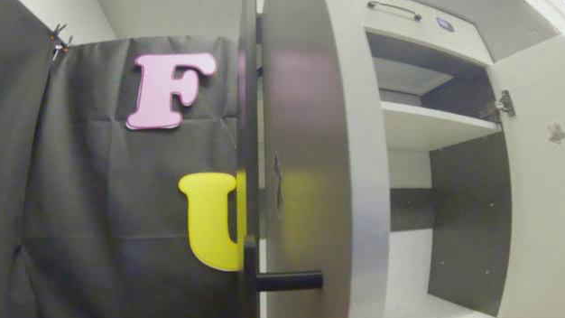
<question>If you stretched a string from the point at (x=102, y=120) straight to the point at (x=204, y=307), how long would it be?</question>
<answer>Approx. 57.6 centimetres.</answer>
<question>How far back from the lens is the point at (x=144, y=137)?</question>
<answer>Approx. 63.3 centimetres.</answer>
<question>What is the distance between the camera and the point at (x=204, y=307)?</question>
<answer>Approx. 56.8 centimetres.</answer>
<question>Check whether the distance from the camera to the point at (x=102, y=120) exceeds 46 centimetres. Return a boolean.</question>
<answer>True</answer>
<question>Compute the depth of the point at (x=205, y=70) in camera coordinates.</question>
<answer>Approx. 70.9 centimetres.</answer>
